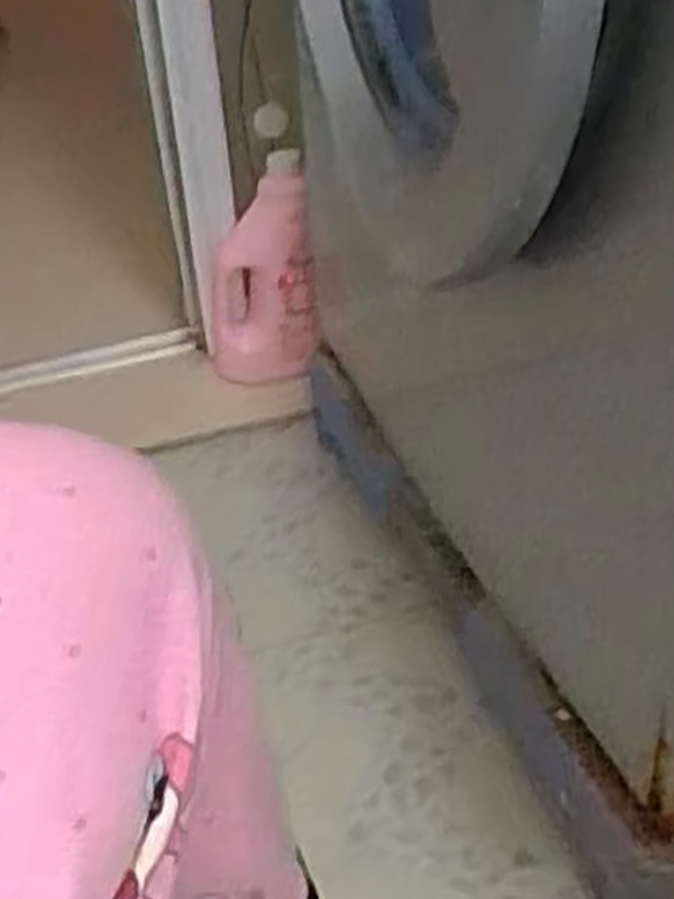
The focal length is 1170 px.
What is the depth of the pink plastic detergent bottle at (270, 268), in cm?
118.5
